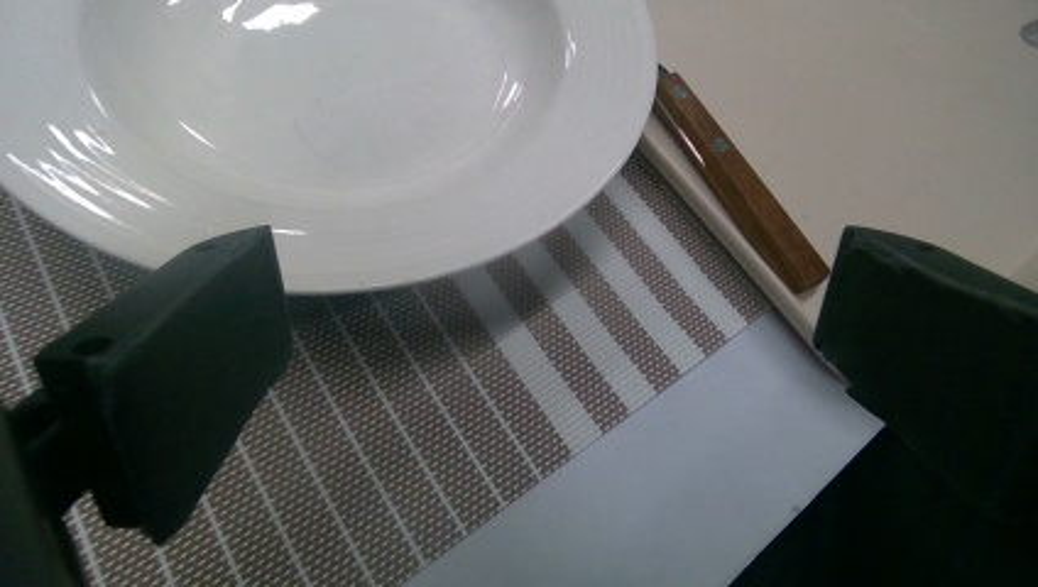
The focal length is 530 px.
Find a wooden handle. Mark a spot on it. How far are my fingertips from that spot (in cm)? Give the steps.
Where the fingertips would meet: at (542, 270), depth ≈ 10.8 cm
Wooden handle: at (769, 228), depth ≈ 18.9 cm
Forward = object depth - fingertip depth = 18.9 - 10.8 = 8.1 cm
Right of the fingertips ≈ 8.5 cm
Down from the fingertips ≈ -1.9 cm
Distance = sqrt(forward^2 + right^2 + down^2) = sqrt(8.1^2 + 8.5^2 + (-1.9)^2) = 11.9 cm
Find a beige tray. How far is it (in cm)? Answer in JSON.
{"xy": [870, 96], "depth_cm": 24.5}
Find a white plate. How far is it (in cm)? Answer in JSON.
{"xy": [405, 128], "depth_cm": 18.9}
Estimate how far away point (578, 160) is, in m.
0.161
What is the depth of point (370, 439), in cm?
14.7
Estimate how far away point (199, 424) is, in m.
0.067
